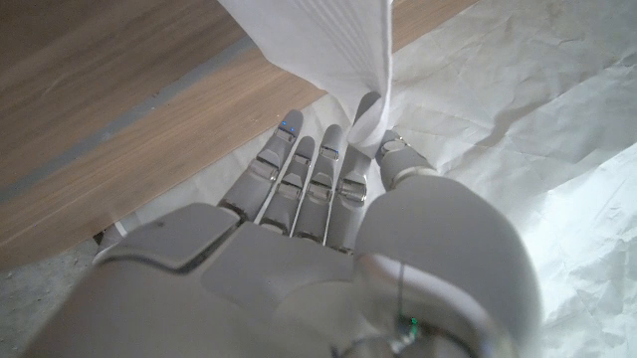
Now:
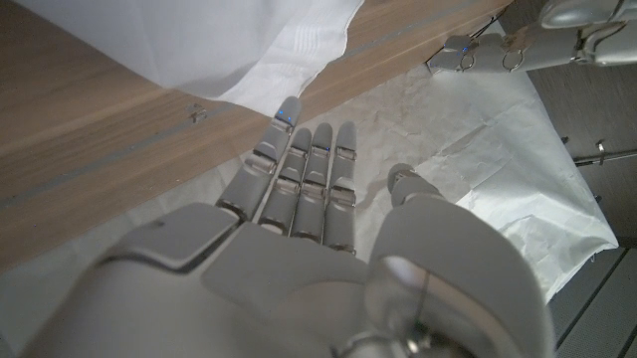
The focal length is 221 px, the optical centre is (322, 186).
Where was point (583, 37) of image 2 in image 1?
out of view
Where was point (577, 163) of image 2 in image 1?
out of view
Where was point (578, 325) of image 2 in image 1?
out of view
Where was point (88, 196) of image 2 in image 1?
[210, 116]
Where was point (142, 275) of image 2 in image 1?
on the gripper
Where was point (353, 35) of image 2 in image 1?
out of view
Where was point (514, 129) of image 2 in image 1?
out of view
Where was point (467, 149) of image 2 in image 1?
out of view
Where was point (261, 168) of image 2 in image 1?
moved
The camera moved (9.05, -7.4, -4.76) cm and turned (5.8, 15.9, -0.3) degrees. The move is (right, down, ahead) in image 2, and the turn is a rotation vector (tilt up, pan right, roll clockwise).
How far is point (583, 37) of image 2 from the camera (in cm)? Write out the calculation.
Match in image 1: out of view, so can't triangulate
Depth by eye: about 15.8 cm
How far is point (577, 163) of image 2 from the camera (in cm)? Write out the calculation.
Match in image 1: out of view, so can't triangulate
Depth by eye: about 149.5 cm
